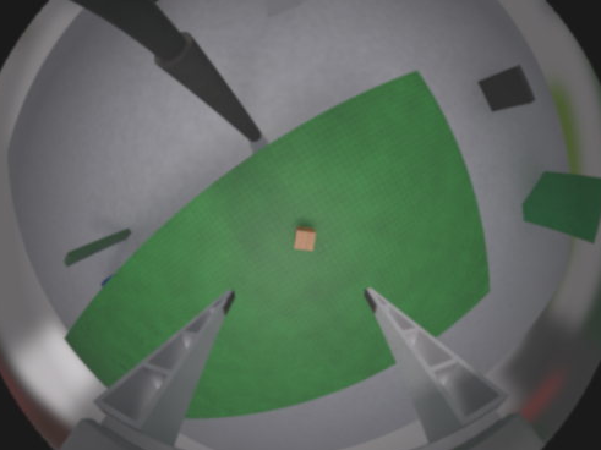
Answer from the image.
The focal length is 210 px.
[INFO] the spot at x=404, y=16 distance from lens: 36.4 inches
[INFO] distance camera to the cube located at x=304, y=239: 12.5 inches
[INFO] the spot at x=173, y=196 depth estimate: 47.5 inches
